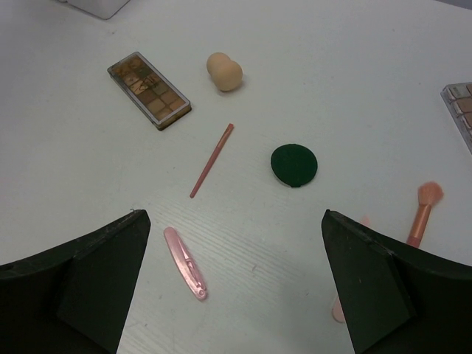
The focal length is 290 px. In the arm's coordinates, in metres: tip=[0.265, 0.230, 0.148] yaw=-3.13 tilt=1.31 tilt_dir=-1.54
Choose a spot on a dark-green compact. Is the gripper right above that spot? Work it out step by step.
Dark-green compact: at (294, 164)
Going straight down, the gripper lands at: (242, 264)
Gap right in the image: about 0.058 m
Gap up in the image: about 0.105 m
Image right, in the arm's axes = (cos(yaw), sin(yaw)) = (cos(-3.13), sin(-3.13)) = (-1.000, -0.012)
Image up, in the arm's axes = (-sin(yaw), cos(yaw)) = (0.012, -1.000)
Move = gap right * image right + gap up * image up = 0.058 * (-1.000, -0.012) + 0.105 * (0.012, -1.000) = (-0.057, -0.106) m
New position = tip + move = (0.265, 0.230) + (-0.057, -0.106) = (0.208, 0.124) m
Distance to move = sqrt((-0.057)^2 + (-0.106)^2) = 0.120 m
Lined up (within 0.02 m)? 0.120 >= 0.02, so no
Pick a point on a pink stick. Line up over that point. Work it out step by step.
Pink stick: at (185, 262)
Going straight down, the gripper lands at: (242, 264)
Gap right in the image: about -0.056 m
Gap up in the image: about 0.002 m
Image right, in the arm's axes = (cos(yaw), sin(yaw)) = (cos(-3.13), sin(-3.13)) = (-1.000, -0.012)
Image up, in the arm's axes = (-sin(yaw), cos(yaw)) = (0.012, -1.000)
Move = gap right * image right + gap up * image up = -0.056 * (-1.000, -0.012) + 0.002 * (0.012, -1.000) = (0.056, -0.001) m
New position = tip + move = (0.265, 0.230) + (0.056, -0.001) = (0.321, 0.229) m
Distance to move = sqrt(0.056^2 + (-0.001)^2) = 0.056 m
Lined up to begin with (within 0.02 m)? 0.056 >= 0.02, so no
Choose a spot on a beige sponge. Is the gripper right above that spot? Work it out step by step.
Beige sponge: at (224, 71)
Going straight down, the gripper lands at: (242, 264)
Gap right in the image: about -0.019 m
Gap up in the image: about 0.220 m
Image right, in the arm's axes = (cos(yaw), sin(yaw)) = (cos(-3.13), sin(-3.13)) = (-1.000, -0.012)
Image up, in the arm's axes = (-sin(yaw), cos(yaw)) = (0.012, -1.000)
Move = gap right * image right + gap up * image up = -0.019 * (-1.000, -0.012) + 0.220 * (0.012, -1.000) = (0.022, -0.220) m
New position = tip + move = (0.265, 0.230) + (0.022, -0.220) = (0.287, 0.010) m
Distance to move = sqrt(0.022^2 + (-0.220)^2) = 0.221 m
Lined up (within 0.02 m)? 0.221 >= 0.02, so no
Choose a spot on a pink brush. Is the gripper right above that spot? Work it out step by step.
Pink brush: at (423, 210)
Going straight down, the gripper lands at: (242, 264)
Gap right in the image: about 0.183 m
Gap up in the image: about 0.051 m
Image right, in the arm's axes = (cos(yaw), sin(yaw)) = (cos(-3.13), sin(-3.13)) = (-1.000, -0.012)
Image up, in the arm's axes = (-sin(yaw), cos(yaw)) = (0.012, -1.000)
Move = gap right * image right + gap up * image up = 0.183 * (-1.000, -0.012) + 0.051 * (0.012, -1.000) = (-0.182, -0.053) m
New position = tip + move = (0.265, 0.230) + (-0.182, -0.053) = (0.083, 0.177) m
Distance to move = sqrt((-0.182)^2 + (-0.053)^2) = 0.190 m
Lined up (within 0.02 m)? 0.190 >= 0.02, so no
